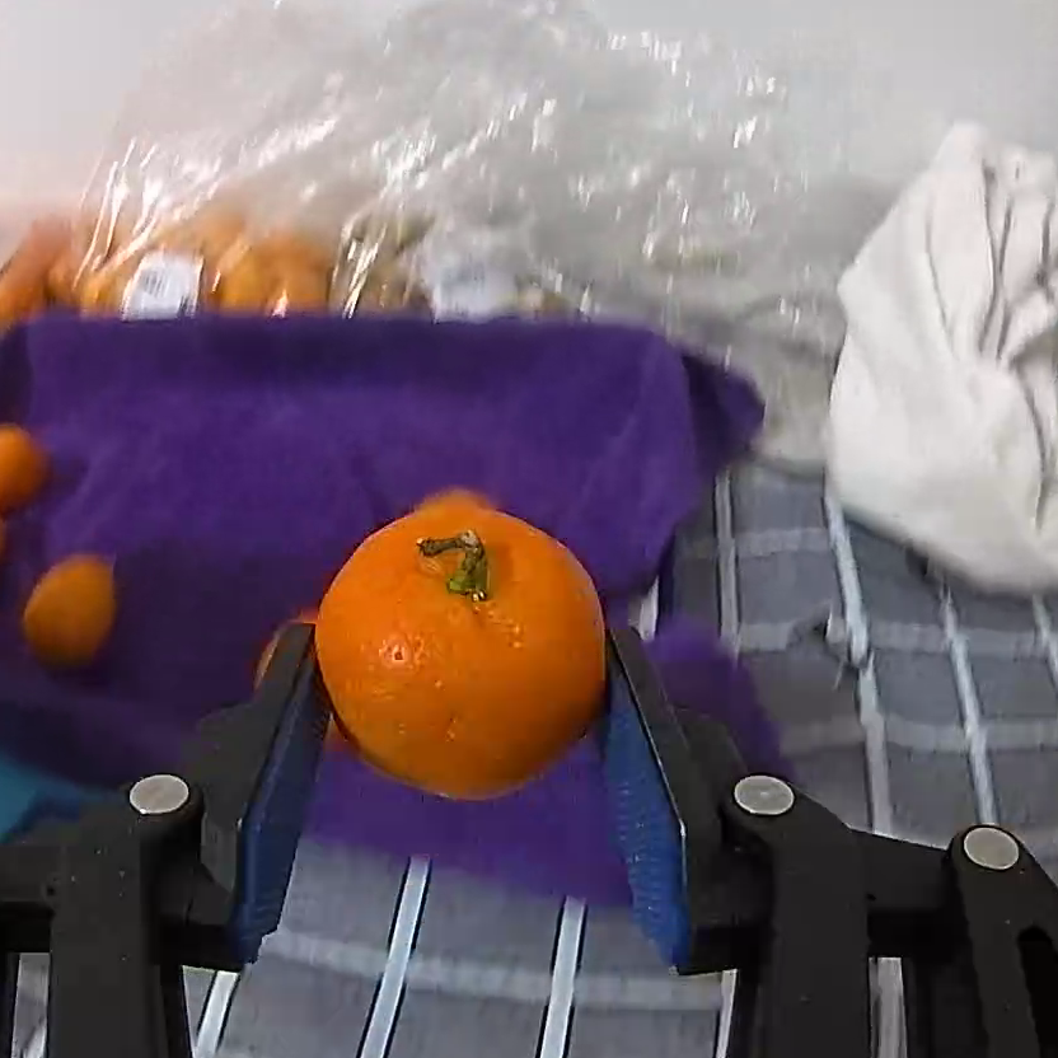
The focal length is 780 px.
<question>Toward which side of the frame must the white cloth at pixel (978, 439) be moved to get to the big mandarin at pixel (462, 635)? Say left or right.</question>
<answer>Left</answer>
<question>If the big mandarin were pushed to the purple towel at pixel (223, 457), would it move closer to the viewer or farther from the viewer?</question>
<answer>Farther</answer>
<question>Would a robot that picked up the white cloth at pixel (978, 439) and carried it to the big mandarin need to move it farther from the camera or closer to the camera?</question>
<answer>Closer</answer>
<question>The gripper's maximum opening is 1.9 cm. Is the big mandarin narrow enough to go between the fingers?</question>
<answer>No</answer>
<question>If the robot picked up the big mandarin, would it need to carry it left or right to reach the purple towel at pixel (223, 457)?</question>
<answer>Left</answer>
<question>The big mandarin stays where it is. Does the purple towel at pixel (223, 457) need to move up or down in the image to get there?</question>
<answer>Down</answer>
